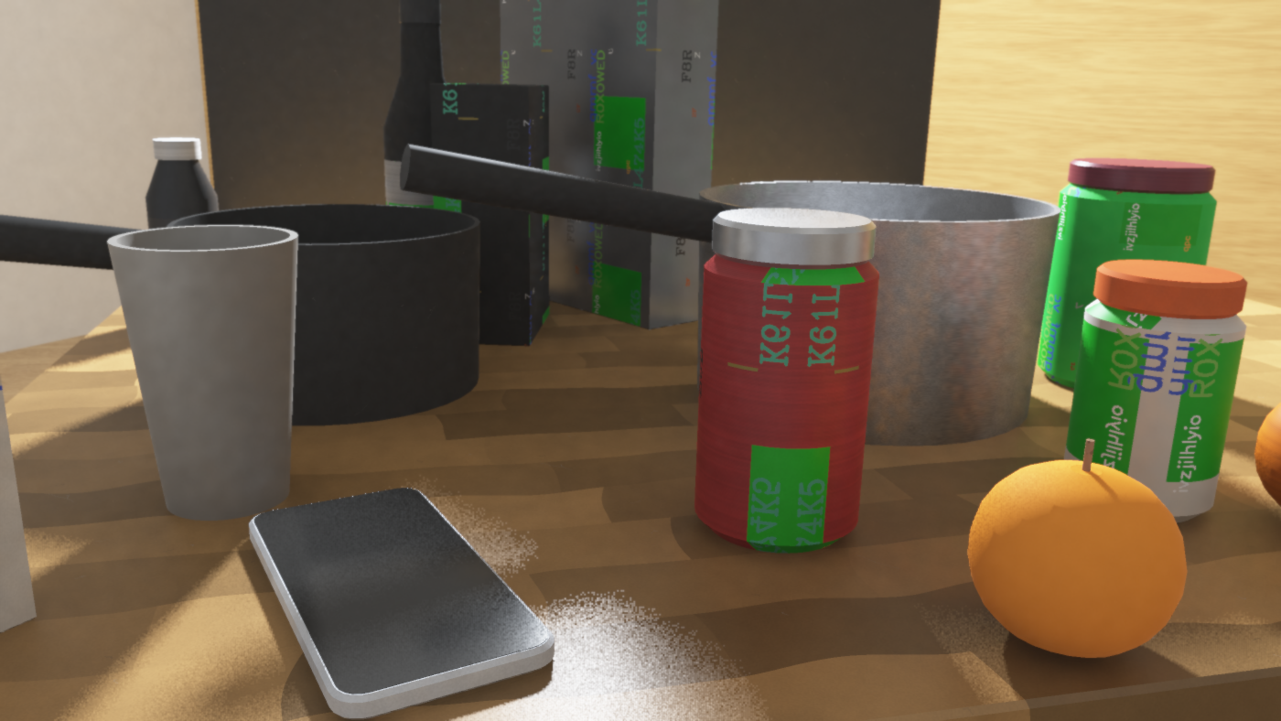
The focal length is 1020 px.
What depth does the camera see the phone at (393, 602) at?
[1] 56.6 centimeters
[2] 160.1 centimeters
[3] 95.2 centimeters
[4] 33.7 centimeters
4
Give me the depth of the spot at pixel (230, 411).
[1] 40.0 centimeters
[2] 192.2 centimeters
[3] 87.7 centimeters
1
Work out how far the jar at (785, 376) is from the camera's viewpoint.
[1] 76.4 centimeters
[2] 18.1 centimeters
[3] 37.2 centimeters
3
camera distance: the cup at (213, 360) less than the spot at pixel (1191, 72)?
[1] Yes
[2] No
1
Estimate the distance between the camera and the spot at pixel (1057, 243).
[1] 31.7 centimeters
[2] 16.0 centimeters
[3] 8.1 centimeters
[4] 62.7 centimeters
4
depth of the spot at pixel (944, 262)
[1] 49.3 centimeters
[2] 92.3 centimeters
1
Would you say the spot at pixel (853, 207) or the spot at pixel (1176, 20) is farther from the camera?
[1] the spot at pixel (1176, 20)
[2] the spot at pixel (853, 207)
1
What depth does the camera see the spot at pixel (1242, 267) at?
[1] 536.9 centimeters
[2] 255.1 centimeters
2
